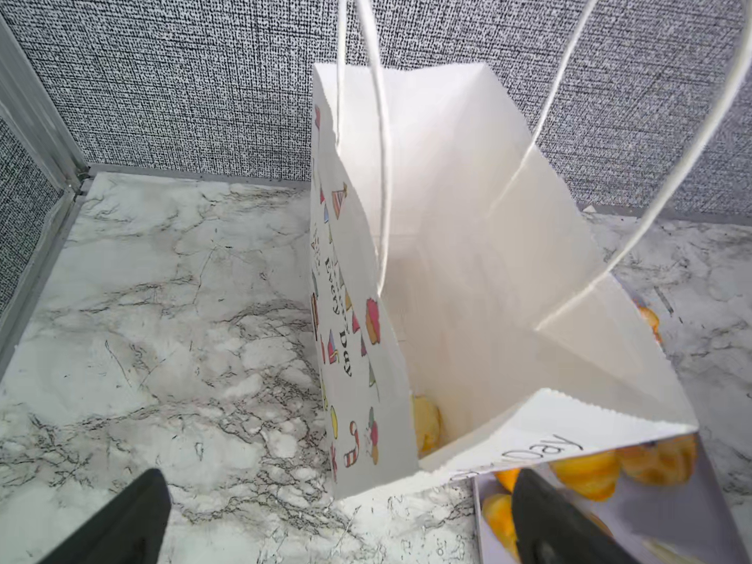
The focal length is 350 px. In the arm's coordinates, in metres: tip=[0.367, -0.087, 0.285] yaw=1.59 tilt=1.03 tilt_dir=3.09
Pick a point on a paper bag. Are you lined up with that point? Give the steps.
Paper bag: at (460, 123)
Going straight down, the gripper lands at: (300, 514)
Gap right in the image ~ 0.093 m
Gap up in the image ~ 0.213 m
Image right, in the arm's axes = (cos(yaw), sin(yaw)) = (cos(1.59), sin(1.59)) = (-0.019, 1.000)
Image up, in the arm's axes = (-sin(yaw), cos(yaw)) = (-1.000, -0.019)
Move = gap right * image right + gap up * image up = 0.093 * (-0.019, 1.000) + 0.213 * (-1.000, -0.019) = (-0.215, 0.089) m
Target = tip + move = (0.367, -0.087) + (-0.215, 0.089) = (0.152, 0.002) m
Length of the move = sqrt((-0.215)**2 + 0.089**2) = 0.233 m
Lined up (within 0.02 m)? 0.233 >= 0.02, so no
